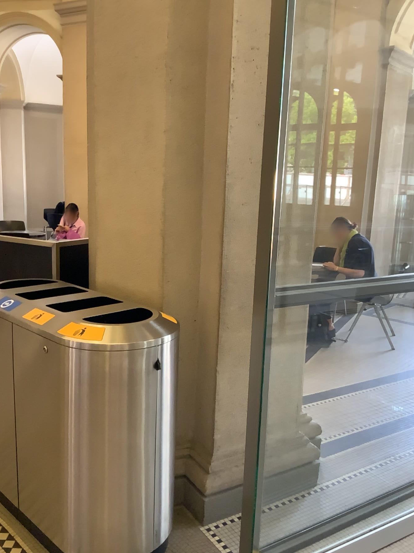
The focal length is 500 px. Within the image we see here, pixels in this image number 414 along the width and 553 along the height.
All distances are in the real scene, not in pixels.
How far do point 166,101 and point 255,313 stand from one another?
3.36ft

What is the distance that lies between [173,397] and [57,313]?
2.57ft

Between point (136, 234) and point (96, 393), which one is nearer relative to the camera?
point (96, 393)

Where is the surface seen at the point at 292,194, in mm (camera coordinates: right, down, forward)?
(405, -386, 2357)

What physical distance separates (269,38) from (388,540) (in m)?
2.10

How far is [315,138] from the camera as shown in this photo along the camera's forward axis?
8.00 ft

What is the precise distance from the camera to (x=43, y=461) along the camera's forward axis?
2.07 m

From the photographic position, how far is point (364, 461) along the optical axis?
291 cm

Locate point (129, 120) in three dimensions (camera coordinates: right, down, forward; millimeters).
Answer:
(-366, -735, 2345)

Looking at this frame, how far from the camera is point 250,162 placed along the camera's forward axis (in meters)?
2.15

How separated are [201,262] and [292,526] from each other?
1.29m

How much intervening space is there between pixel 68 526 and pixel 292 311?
1366mm

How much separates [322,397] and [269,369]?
158 centimetres

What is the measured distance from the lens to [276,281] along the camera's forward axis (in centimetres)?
232

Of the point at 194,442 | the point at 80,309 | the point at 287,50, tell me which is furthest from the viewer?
the point at 194,442

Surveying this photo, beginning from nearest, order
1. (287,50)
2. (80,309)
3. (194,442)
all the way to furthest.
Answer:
(287,50) → (80,309) → (194,442)

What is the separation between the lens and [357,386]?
3977 millimetres

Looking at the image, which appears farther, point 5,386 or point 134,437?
point 5,386

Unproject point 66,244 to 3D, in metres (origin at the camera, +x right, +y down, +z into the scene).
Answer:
(-0.84, -0.19, 2.98)

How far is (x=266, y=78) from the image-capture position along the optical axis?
173cm

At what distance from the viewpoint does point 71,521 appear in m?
1.90

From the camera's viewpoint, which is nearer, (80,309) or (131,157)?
(80,309)

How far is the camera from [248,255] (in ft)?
7.36
